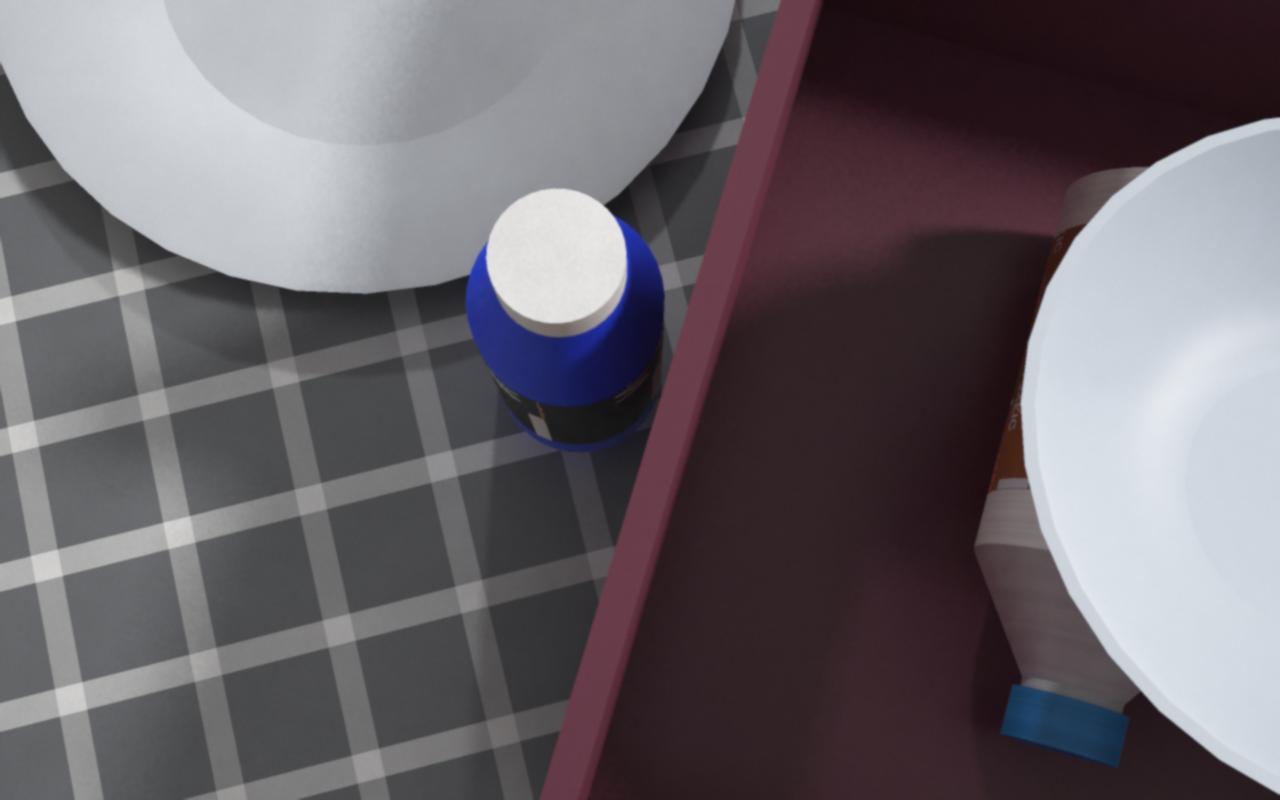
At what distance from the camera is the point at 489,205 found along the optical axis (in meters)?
0.45

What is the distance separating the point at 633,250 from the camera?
35.4 centimetres

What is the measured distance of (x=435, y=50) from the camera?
46.3cm

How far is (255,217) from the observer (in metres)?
0.45

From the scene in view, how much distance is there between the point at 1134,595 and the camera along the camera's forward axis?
1.126 ft

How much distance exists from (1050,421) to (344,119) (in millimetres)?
234

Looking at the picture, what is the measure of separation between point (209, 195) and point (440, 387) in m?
0.09

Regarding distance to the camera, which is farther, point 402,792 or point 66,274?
point 66,274

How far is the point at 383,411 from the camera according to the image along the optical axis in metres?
0.45

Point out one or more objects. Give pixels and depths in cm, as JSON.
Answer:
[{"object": "bottle", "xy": [569, 320], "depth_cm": 32.5}]

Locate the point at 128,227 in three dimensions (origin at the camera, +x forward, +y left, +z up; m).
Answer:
(0.457, 0.154, 0.052)

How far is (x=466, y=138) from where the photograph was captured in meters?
0.46

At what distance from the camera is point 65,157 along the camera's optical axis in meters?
0.45

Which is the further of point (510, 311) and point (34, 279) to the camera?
point (34, 279)

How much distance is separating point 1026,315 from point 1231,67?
8.9cm

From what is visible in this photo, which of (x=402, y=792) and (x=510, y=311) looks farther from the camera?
(x=402, y=792)

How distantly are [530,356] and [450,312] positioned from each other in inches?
4.28

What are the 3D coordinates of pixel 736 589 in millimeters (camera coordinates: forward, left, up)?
(433, -27, -54)
